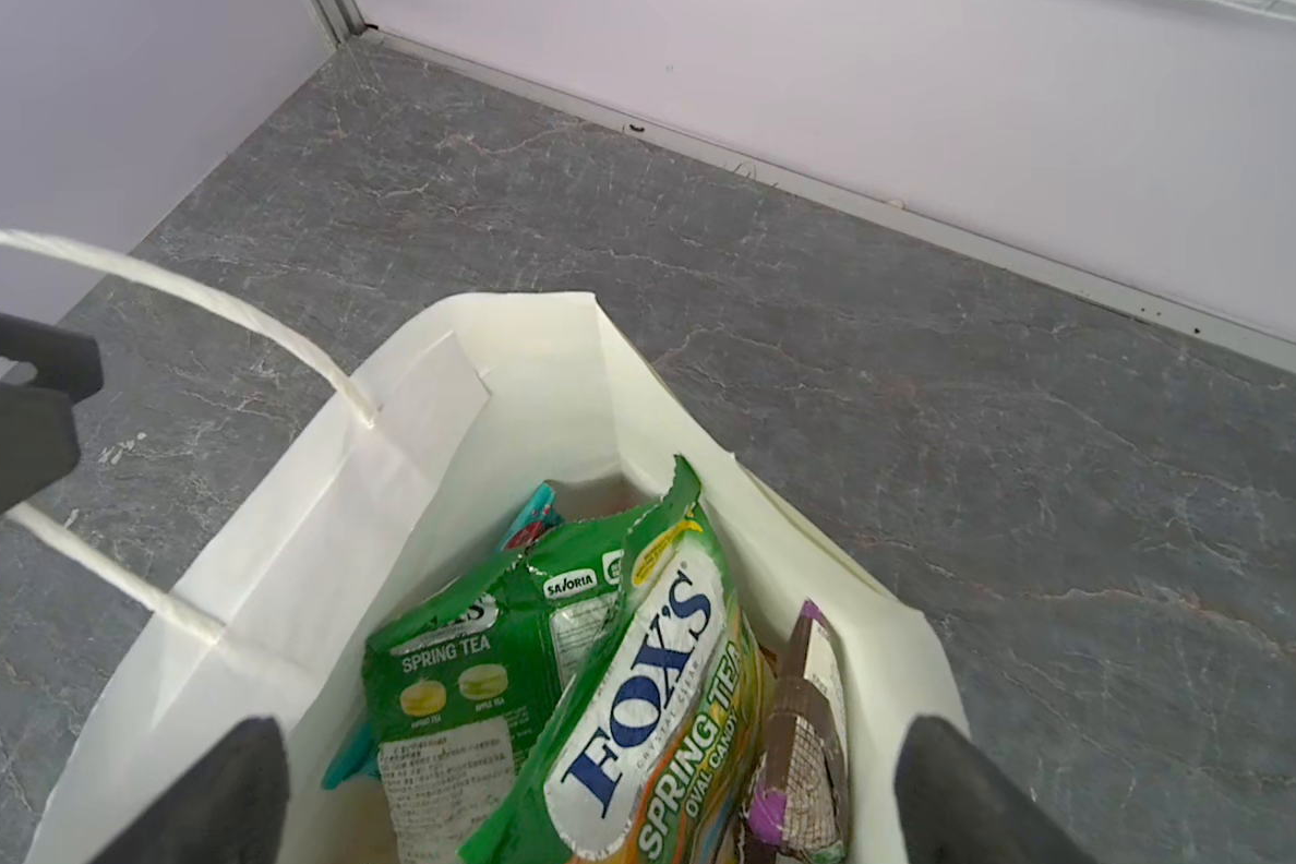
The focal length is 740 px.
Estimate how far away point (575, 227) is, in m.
0.582
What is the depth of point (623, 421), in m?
0.258
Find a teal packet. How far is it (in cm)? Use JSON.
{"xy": [535, 505], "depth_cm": 29.8}
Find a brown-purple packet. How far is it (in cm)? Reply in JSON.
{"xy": [804, 765], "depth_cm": 22.7}
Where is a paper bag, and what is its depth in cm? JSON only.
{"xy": [311, 549], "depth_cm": 20.5}
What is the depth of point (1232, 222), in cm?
41.8
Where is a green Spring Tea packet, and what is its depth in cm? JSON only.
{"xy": [471, 696], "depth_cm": 26.7}
